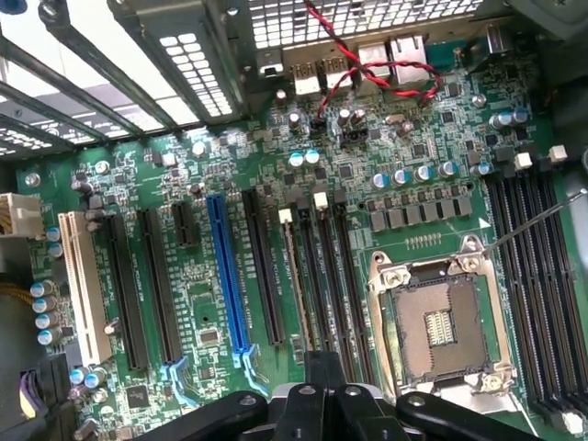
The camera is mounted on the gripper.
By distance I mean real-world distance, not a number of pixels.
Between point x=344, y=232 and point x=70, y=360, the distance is 7 in.
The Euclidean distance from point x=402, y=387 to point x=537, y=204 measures 5 in.
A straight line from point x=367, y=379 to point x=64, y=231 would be 8 in long.
